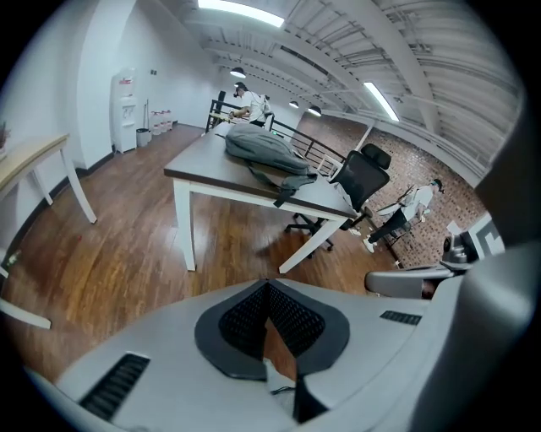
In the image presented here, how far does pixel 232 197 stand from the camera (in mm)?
397

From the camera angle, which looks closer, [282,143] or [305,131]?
[282,143]

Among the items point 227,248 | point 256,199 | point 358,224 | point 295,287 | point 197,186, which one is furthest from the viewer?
point 358,224

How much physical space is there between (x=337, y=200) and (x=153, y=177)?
1833 millimetres

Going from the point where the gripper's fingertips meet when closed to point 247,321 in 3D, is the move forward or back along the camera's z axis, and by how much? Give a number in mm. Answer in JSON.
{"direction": "back", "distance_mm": 40}

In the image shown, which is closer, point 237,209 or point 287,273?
point 287,273

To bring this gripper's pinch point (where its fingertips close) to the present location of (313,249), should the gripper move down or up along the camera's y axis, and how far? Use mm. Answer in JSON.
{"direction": "down", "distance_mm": 182}

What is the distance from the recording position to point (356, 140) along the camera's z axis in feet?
11.244

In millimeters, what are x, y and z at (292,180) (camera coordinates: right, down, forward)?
(99, -130, 508)

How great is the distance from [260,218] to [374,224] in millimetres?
3173

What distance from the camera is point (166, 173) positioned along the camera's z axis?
11.12 inches

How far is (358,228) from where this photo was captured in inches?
91.84

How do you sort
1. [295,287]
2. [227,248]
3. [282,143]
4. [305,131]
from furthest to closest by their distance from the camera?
[305,131], [227,248], [282,143], [295,287]

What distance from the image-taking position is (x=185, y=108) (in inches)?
110.48

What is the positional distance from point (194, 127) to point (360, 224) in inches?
206.51

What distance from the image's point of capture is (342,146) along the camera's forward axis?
384.1cm

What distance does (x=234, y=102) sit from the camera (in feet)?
12.759

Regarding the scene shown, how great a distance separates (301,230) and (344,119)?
5.014 m

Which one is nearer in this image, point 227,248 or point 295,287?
point 295,287

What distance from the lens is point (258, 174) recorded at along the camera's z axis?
418 millimetres

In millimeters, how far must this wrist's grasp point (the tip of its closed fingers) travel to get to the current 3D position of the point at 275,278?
978

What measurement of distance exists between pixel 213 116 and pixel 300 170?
2.753 m

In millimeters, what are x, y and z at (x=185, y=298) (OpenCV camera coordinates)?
(-506, 524, 607)

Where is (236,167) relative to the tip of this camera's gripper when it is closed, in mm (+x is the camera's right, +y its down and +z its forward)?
(-122, -213, 317)

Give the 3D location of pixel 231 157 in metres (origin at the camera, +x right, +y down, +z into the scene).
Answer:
(-0.150, -0.223, 0.477)

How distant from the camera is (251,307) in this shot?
0.251ft

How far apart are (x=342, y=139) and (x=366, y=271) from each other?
4.398m
